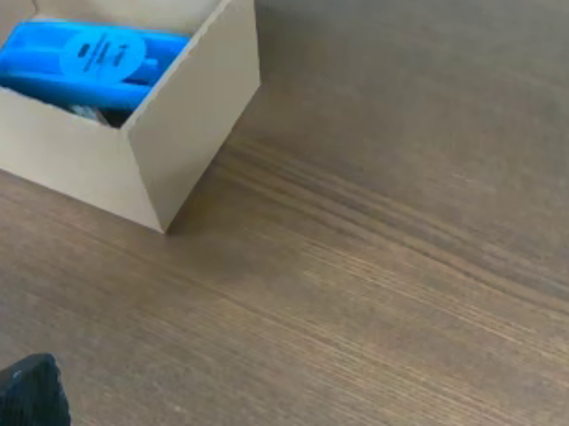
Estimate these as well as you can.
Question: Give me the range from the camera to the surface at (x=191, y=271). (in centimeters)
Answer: 36.8

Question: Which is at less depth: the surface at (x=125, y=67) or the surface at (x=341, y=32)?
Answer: surface at (x=125, y=67)

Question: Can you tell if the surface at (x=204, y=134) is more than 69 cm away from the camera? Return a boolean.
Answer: false

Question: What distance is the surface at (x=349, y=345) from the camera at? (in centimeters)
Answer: 34.2

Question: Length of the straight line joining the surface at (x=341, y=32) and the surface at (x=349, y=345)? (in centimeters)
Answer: 25.0

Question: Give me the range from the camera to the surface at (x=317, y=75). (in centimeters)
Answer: 44.4

